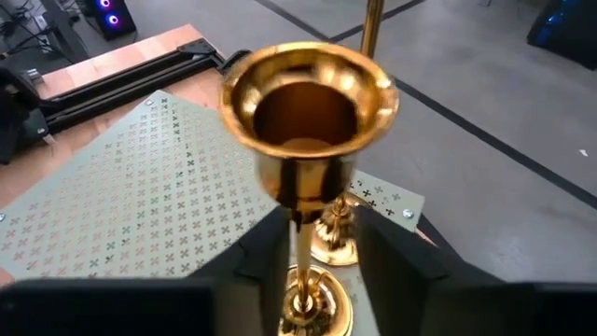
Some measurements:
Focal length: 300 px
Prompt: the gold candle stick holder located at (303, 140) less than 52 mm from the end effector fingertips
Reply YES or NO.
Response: YES

